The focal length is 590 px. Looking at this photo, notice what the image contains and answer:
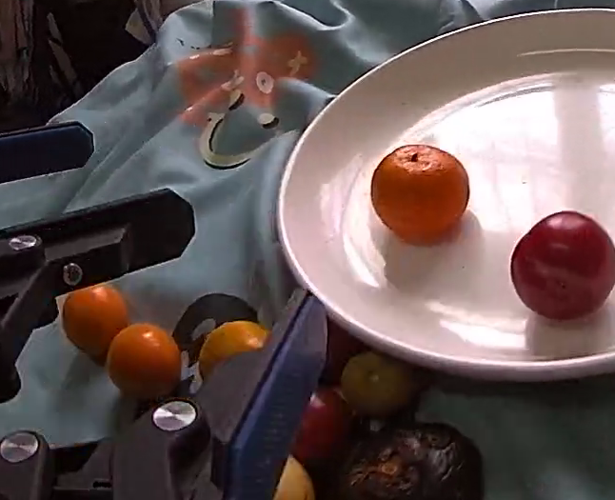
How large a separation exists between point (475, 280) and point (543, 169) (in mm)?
75

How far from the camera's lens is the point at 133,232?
14.5 cm

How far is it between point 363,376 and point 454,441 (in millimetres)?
44

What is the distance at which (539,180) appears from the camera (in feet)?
0.859

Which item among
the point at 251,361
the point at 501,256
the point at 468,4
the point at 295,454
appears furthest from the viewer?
the point at 468,4

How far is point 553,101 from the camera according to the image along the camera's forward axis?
0.973ft

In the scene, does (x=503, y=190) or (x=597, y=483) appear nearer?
(x=597, y=483)

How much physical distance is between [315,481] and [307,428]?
0.024m

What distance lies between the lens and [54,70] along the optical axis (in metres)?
1.904

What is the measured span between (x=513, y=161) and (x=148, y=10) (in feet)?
3.442

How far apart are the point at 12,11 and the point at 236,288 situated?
198.6 cm

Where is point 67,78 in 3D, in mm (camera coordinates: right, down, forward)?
(-915, -567, 1966)

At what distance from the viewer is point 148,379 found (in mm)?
257

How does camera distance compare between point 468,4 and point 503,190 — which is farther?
point 468,4

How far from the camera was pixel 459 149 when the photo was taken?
30.1 centimetres

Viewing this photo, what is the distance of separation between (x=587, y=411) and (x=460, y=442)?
4.5cm

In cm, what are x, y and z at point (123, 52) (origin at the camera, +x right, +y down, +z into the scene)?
(-60.0, -57.0, 169.3)

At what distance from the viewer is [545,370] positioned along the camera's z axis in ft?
0.537

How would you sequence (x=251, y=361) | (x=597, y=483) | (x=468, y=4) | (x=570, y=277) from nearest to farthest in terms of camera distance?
(x=251, y=361) < (x=597, y=483) < (x=570, y=277) < (x=468, y=4)

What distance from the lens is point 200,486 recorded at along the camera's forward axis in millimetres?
77

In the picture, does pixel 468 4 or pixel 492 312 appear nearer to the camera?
pixel 492 312

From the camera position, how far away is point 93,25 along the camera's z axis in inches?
67.75

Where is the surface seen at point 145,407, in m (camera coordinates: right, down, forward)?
(-0.081, 0.076, 0.270)
